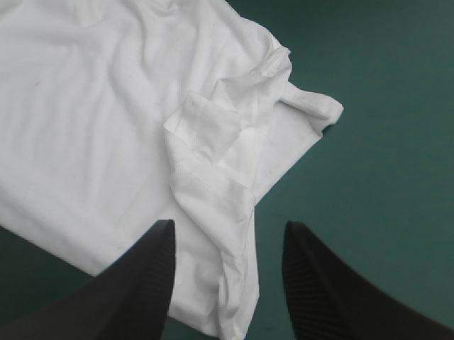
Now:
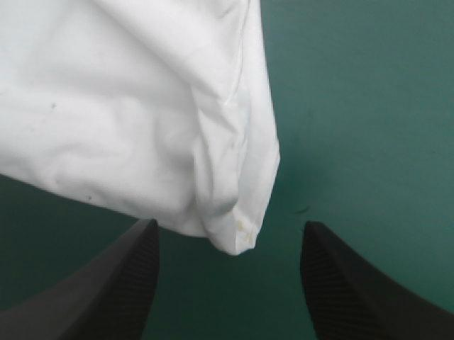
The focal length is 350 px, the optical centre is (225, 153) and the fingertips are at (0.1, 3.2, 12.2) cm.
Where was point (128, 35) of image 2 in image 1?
[192, 222]
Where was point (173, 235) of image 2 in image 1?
[197, 332]
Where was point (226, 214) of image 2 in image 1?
[230, 318]
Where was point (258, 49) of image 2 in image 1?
[252, 238]
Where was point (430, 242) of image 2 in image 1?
out of view
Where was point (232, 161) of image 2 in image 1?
[238, 288]
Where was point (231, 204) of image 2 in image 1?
[235, 310]
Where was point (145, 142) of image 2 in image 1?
[191, 276]
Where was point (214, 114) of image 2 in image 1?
[231, 264]
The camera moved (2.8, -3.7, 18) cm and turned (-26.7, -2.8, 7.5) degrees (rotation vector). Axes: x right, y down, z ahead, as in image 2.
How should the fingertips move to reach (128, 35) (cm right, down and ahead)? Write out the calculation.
Same point in image 1: (192, 222)
Lens distortion: small
Without the rotation = (192, 222) rotated by (26.7, 2.8, -7.5) degrees = (208, 59)
Disparity in x = 208 - 128 = 80 px
Pixels from centre = 208 - 225 = -17 px
Depth = (focal length · move right - pixels from centre · move ahead) / disparity = (350 · 2.8 - (-17) · 18) / 80 = (980 - (-306)) / 80 = 1286 / 80 = 16.1 cm
Right of the camera = (x - centre x) · depth / focal length = (128 - 225) · 16.1 / 350 = -4.5 cm
Down from the camera = (y - centre y) · depth / focal length = (35 - 153) · 16.1 / 350 = -5.4 cm
Offset = (right, down, depth) - fingertips = (-4.5, -5.4, 16.1) - (0.1, 3.2, 12.2) = (-4.6, -8.6, 3.9) cm
Would closing now pinch that exact spot? no
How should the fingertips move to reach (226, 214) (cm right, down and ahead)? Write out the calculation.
Same point in image 1: (230, 318)
Lens distortion: small
Without the rotation = (230, 318) rotated by (26.7, 2.8, -7.5) degrees = (255, 142)
Disparity in y = 142 - 214 = -72 px
Pixels from centre = 142 - 153 = -11 px
Depth = (focal length · move down - pixels from centre · move ahead) / disparity = (350 · (-3.7) - (-11) · 18) / (-72) = (-1295 - (-198)) / (-72) = -1097 / (-72) = 15.2 cm
Right of the camera = (x - centre x) · depth / focal length = (226 - 225) · 15.2 / 350 = 0.0 cm
Down from the camera = (y - centre y) · depth / focal length = (214 - 153) · 15.2 / 350 = 2.6 cm
Offset = (right, down, depth) - fingertips = (0.0, 2.6, 15.2) - (0.1, 3.2, 12.2) = (-0.1, -0.6, 3.0) cm
Would closing now pinch that exact spot? no
